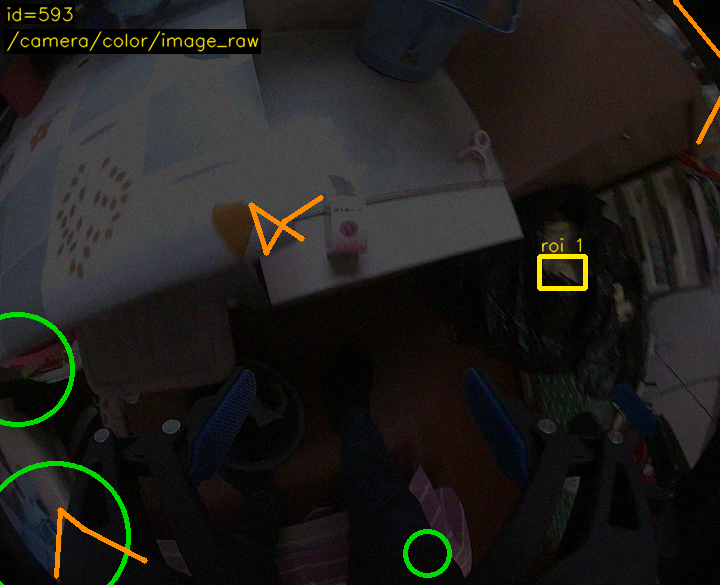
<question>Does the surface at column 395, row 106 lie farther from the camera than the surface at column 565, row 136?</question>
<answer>yes</answer>
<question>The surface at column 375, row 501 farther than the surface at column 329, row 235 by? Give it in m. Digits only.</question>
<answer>0.055</answer>
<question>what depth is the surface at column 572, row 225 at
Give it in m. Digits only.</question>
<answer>0.406</answer>
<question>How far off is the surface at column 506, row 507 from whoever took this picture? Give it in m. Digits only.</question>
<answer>0.997</answer>
